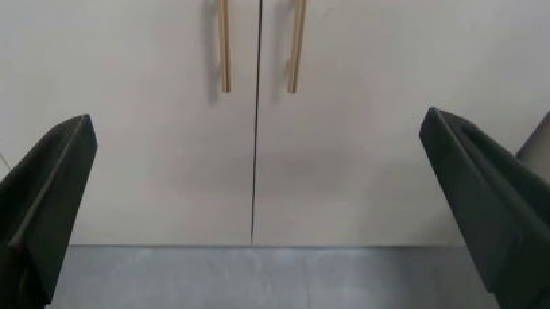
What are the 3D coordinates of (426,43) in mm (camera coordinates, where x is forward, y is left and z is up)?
(527, -174, 128)

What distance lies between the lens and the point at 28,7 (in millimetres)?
428

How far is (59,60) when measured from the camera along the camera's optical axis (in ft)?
1.587

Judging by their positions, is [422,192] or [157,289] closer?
[422,192]

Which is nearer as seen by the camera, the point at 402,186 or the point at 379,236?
the point at 402,186

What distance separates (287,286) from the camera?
94.1 centimetres

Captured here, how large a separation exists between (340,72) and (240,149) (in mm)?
188

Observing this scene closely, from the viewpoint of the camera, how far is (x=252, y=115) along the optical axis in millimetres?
592

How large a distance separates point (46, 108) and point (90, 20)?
0.520 feet

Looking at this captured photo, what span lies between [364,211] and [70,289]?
60.7 cm

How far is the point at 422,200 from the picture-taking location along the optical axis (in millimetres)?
801

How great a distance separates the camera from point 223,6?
0.432 meters

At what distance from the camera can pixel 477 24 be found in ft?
1.680

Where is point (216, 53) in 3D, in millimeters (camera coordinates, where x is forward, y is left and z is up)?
(503, 69, 117)

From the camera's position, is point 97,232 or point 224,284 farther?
point 224,284

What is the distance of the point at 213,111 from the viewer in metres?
0.577

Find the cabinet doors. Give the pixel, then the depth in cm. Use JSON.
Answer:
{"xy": [68, 58], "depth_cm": 48.4}

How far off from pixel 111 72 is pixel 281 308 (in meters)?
0.614
